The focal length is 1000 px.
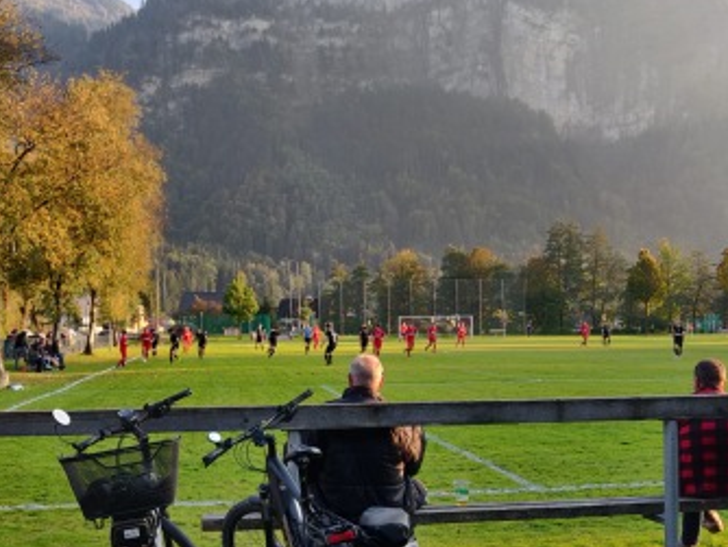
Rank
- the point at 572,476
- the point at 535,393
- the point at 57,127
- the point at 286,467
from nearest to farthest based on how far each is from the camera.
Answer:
the point at 286,467, the point at 572,476, the point at 535,393, the point at 57,127

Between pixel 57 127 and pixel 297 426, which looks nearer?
pixel 297 426

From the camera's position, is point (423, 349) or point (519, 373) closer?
point (519, 373)

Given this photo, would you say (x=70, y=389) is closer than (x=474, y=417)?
No

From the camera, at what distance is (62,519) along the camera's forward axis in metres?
9.78

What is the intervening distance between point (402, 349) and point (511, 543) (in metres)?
56.9

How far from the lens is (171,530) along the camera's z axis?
174 inches

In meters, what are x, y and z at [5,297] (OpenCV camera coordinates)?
(-18.02, 1.21, 49.29)

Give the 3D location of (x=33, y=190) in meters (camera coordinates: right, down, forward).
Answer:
(-10.47, -2.62, 31.35)

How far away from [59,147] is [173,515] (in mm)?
24527

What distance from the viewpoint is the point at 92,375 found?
35.8m

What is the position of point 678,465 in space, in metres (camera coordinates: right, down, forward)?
(2.05, 1.25, 6.50)

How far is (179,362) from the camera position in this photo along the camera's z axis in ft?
153

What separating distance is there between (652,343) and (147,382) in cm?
5223

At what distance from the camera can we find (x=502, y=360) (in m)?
45.7

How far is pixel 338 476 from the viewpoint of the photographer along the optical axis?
4701mm

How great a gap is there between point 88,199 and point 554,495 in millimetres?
25302

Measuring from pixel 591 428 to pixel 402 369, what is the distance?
21.0 metres

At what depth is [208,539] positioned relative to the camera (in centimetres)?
839

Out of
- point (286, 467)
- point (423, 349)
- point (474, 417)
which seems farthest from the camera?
point (423, 349)

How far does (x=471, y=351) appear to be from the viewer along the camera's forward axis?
5877cm

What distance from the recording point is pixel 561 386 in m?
27.1

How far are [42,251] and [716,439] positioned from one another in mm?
29408
